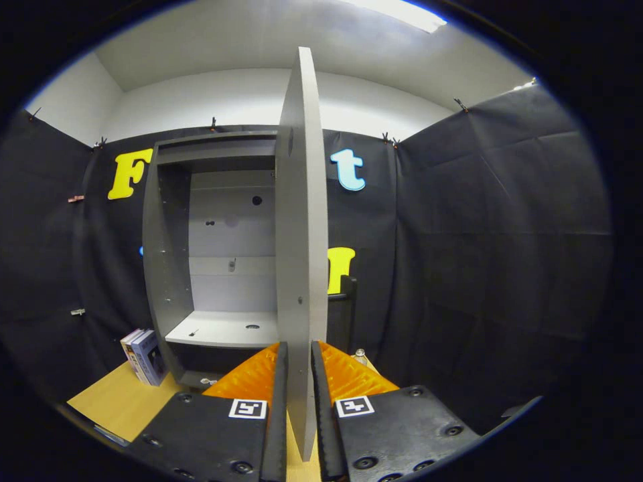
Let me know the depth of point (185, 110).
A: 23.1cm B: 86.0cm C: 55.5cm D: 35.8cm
D: 35.8cm
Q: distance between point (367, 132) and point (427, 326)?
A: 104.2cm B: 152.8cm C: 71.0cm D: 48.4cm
D: 48.4cm
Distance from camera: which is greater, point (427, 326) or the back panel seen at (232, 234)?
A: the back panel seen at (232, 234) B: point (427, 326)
B: point (427, 326)
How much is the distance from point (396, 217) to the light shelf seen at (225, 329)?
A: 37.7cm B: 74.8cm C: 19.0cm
A: 37.7cm
